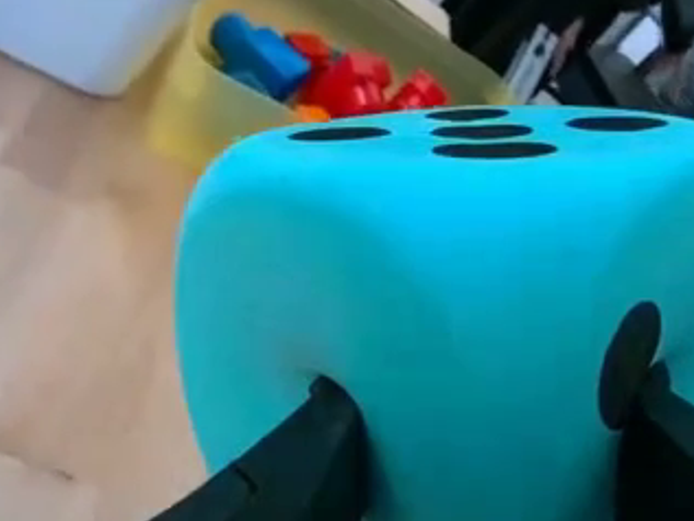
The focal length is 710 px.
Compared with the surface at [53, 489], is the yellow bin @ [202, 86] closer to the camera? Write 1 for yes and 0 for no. 0
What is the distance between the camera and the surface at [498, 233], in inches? approximately 3 inches
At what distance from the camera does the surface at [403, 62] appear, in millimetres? approximately 553 millimetres
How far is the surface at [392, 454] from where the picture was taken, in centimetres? approximately 8 centimetres
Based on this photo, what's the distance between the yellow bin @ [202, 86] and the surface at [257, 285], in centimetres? approximately 26 centimetres
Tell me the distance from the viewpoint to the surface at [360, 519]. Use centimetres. approximately 9 centimetres
